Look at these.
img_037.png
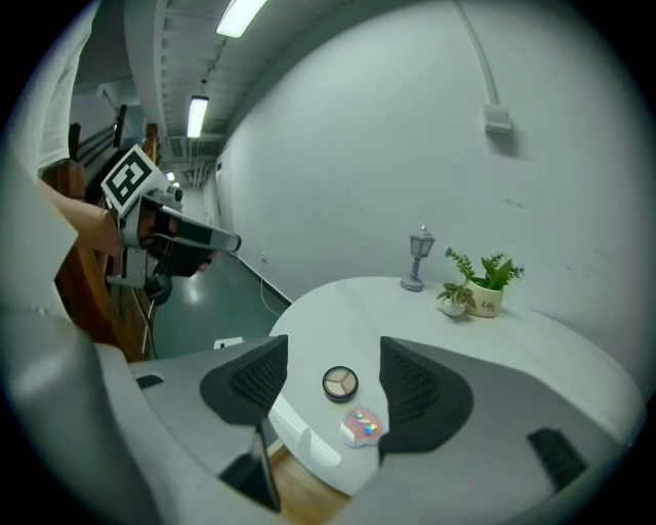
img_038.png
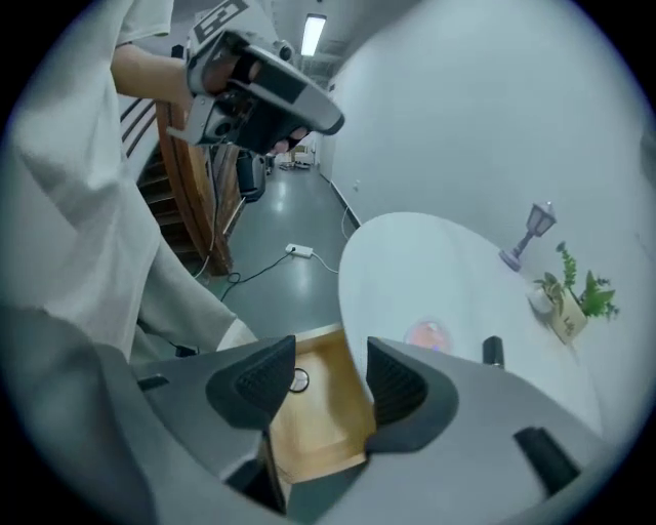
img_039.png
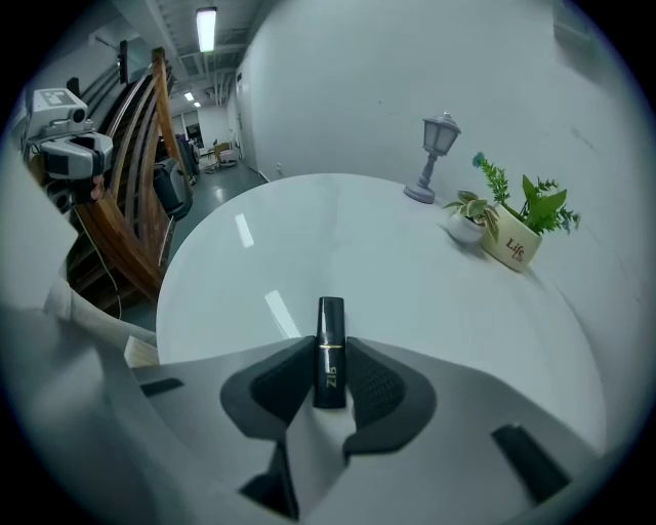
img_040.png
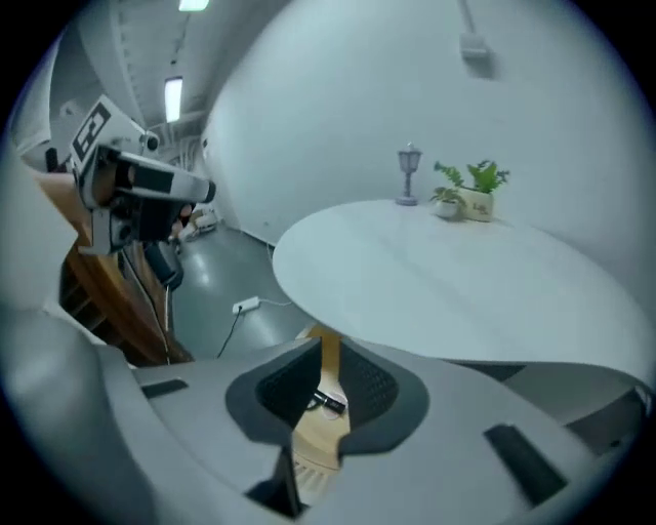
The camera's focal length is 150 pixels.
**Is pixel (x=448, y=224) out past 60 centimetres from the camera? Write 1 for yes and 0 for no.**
0

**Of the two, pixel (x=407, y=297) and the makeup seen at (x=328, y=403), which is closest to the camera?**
pixel (x=407, y=297)

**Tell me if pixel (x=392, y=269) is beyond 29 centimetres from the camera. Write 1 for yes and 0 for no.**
0

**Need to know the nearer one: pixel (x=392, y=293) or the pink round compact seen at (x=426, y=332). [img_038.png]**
the pink round compact seen at (x=426, y=332)

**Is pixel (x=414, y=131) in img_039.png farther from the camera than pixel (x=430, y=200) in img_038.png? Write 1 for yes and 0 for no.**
0

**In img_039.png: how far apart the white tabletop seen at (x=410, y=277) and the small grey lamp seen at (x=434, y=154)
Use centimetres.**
around 27.6 centimetres

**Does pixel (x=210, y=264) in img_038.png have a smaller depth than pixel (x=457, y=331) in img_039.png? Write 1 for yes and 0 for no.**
0

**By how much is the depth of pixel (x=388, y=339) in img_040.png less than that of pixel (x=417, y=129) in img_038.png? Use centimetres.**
55.2 centimetres

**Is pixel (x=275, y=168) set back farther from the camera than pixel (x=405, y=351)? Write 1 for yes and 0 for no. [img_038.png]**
1

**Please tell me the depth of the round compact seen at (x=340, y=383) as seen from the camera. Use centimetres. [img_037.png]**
around 18.2 centimetres

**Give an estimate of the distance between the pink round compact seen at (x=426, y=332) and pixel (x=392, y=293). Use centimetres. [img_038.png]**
around 5.9 centimetres

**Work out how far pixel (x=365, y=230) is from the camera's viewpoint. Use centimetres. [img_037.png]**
around 71.5 centimetres

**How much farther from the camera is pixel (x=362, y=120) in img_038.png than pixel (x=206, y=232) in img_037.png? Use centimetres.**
116.2 centimetres

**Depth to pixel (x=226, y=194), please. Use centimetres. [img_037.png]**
around 239.2 centimetres

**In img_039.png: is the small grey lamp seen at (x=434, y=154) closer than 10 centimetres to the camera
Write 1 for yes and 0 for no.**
0

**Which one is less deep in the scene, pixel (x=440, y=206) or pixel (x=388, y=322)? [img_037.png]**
pixel (x=388, y=322)

